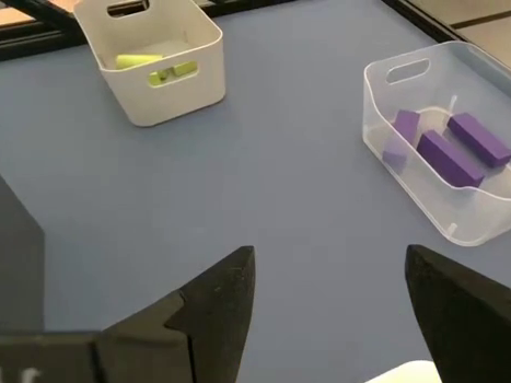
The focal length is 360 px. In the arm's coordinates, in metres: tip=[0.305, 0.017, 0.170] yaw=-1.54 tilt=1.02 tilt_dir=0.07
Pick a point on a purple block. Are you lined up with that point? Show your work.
Purple block: at (482, 141)
Where the gripper would land, going straight down: (323, 379)
Error right in the picture ≈ 0.177 m
Error up in the picture ≈ 0.226 m
Picture right, in the arm's axes = (cos(yaw), sin(yaw)) = (cos(-1.54), sin(-1.54)) = (0.031, -1.000)
Picture up, in the arm's axes = (-sin(yaw), cos(yaw)) = (1.000, 0.031)
Move = error right · picture right + error up · picture up = 0.177 · (0.031, -1.000) + 0.226 · (1.000, 0.031) = (0.231, -0.170) m
Goal = tip + move = (0.305, 0.017) + (0.231, -0.170) = (0.536, -0.153) m
Distance to move = √(0.231² + (-0.170)²) = 0.287 m
Lined up (within 0.02 m)? 0.287 ≥ 0.02, so no
